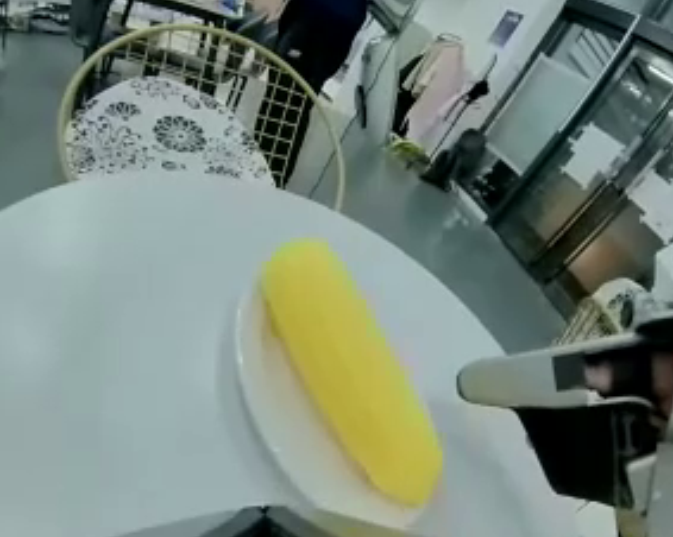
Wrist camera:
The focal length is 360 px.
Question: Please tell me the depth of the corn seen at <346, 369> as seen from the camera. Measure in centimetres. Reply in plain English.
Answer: From where the picture was taken, the corn seen at <346, 369> is about 17.5 centimetres away.

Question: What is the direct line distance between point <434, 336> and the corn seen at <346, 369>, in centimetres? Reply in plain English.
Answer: The corn seen at <346, 369> lies at a distance from point <434, 336> of about 17.8 centimetres.

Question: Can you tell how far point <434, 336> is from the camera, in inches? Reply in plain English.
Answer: Point <434, 336> sits 13.0 inches from the camera.

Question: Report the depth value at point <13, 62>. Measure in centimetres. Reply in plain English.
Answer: Point <13, 62> appears at a camera distance of 181.0 centimetres.

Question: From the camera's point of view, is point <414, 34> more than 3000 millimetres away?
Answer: yes

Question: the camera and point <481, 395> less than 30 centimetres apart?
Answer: yes

